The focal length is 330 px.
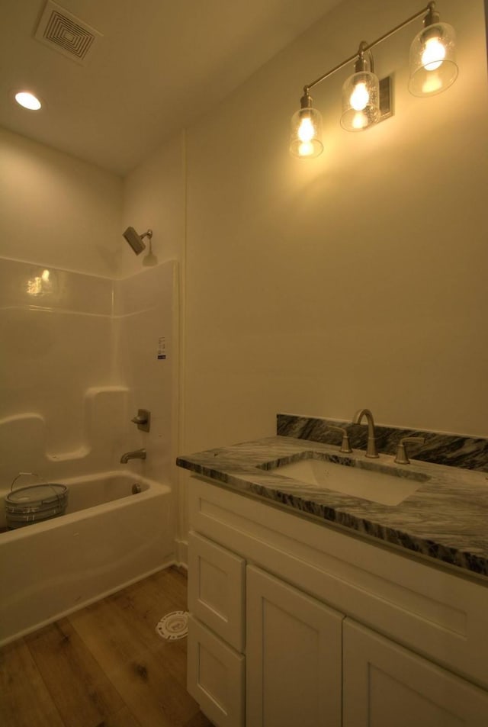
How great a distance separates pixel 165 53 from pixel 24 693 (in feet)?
8.88

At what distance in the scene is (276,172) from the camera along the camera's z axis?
4.95ft

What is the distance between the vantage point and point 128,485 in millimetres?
2248

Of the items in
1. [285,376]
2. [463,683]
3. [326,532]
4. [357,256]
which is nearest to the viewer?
[463,683]

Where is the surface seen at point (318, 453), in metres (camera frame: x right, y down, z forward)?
(0.26, 0.31, 1.13)

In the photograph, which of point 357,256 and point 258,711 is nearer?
point 258,711

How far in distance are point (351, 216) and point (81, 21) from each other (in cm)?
145

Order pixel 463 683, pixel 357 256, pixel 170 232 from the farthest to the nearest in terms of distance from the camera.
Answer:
pixel 170 232 > pixel 357 256 > pixel 463 683

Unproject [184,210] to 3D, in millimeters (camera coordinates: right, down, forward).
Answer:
(-370, -942, 2014)

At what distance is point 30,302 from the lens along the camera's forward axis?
2119 mm

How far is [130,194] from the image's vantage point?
252 cm

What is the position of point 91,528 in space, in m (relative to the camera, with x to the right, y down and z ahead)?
(-0.76, 0.82, 1.62)

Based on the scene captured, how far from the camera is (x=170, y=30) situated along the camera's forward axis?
4.74 feet

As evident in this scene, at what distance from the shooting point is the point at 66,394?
2256 mm

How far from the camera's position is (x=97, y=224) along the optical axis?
8.14 ft

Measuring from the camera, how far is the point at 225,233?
1.74 metres

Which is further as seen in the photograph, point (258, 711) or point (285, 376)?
point (285, 376)

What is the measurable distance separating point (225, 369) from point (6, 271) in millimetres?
1537

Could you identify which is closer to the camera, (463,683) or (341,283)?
(463,683)

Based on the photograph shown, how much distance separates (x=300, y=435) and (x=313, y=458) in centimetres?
21

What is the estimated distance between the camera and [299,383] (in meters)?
1.40

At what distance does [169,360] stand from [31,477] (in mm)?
1123

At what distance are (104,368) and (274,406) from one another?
1553 mm
